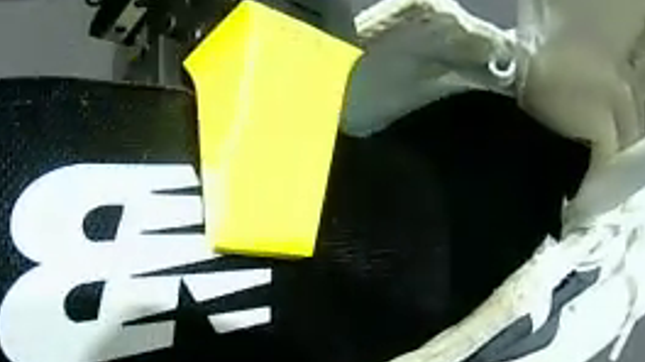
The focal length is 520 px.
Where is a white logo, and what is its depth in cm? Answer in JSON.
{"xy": [133, 267], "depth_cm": 7.3}
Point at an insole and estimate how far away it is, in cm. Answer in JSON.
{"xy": [45, 319], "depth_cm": 6.2}
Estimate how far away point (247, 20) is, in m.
0.074
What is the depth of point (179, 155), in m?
0.082
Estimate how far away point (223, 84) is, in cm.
7.9
